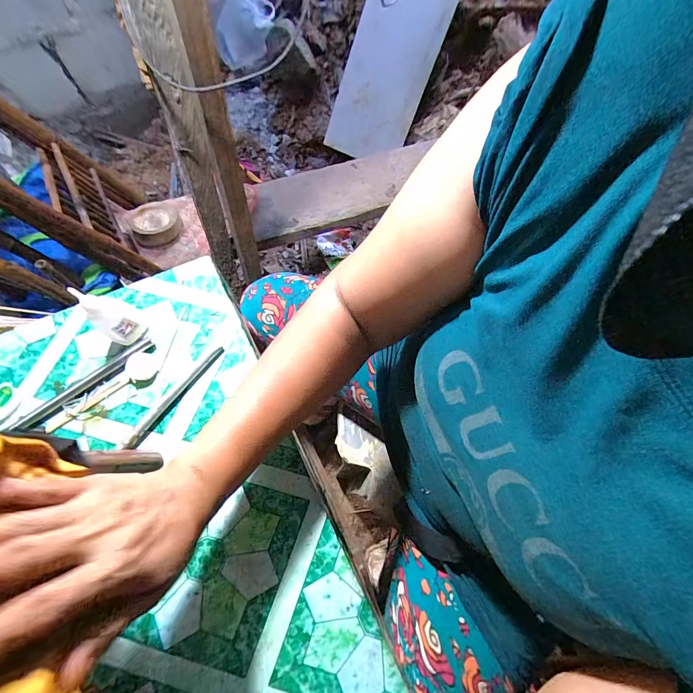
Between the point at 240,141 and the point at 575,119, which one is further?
the point at 240,141

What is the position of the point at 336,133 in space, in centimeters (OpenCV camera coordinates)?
(-3.3, -67.9, 108.3)

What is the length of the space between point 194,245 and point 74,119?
31.47 inches

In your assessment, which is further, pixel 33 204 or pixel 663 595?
pixel 33 204

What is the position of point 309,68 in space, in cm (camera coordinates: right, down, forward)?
(-11.4, -86.6, 105.5)

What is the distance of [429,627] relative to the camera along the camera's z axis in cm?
38.9

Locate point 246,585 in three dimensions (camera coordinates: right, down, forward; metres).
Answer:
(-0.100, 0.237, 0.337)

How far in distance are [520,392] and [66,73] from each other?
1.552 metres

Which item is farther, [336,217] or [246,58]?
[246,58]

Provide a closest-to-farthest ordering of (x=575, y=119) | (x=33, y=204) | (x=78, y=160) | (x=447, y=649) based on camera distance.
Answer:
(x=575, y=119) → (x=447, y=649) → (x=33, y=204) → (x=78, y=160)

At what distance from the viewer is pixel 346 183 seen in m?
0.879

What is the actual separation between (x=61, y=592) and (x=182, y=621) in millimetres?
202

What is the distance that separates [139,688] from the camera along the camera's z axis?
0.994ft

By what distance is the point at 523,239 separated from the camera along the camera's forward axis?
0.183 m

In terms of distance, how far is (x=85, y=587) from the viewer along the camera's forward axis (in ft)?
0.602

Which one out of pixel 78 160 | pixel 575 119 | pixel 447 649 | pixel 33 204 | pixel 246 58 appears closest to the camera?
pixel 575 119

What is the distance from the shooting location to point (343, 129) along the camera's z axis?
108.1cm

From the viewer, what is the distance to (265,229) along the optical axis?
817mm

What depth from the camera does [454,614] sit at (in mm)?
387

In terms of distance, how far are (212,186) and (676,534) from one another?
0.702 meters

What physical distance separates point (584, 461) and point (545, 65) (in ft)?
0.647

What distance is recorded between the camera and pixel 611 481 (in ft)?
0.572

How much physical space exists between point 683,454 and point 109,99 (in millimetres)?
1600
